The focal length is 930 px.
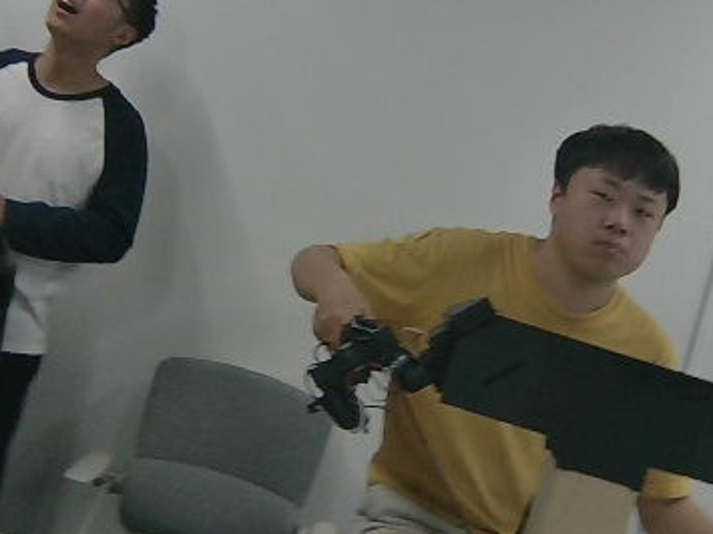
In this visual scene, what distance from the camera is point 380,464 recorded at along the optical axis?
1.600 m

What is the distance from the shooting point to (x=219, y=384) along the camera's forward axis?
215.0 cm

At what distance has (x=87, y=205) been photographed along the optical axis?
6.209 feet

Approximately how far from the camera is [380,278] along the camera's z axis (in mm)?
1502

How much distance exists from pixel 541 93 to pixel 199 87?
2.676ft

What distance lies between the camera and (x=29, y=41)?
2.257 m

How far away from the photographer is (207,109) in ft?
7.341

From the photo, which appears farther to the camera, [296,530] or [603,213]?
[296,530]

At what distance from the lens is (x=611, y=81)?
7.078 ft

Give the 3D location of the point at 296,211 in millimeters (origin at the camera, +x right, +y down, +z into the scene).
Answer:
(-144, -133, 2238)

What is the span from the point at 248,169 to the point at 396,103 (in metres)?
0.390

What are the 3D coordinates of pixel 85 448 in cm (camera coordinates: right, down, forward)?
(-63.5, 42.4, 226.4)

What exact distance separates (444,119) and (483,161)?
135 mm

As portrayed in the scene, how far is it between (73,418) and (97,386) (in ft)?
0.301

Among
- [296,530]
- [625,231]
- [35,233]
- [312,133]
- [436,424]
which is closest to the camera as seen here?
[625,231]

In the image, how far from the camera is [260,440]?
2126 millimetres

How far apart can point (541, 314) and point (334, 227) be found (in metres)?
0.884

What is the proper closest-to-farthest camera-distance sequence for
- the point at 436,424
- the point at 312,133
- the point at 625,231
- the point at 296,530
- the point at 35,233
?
the point at 625,231, the point at 436,424, the point at 35,233, the point at 296,530, the point at 312,133

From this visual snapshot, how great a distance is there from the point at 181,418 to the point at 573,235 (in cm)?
109.5

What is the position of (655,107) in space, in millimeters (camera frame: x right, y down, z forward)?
(705, -375, 2153)

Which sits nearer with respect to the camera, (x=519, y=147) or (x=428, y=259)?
(x=428, y=259)

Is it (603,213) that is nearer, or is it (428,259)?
(603,213)

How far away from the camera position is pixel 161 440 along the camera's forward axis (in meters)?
2.133
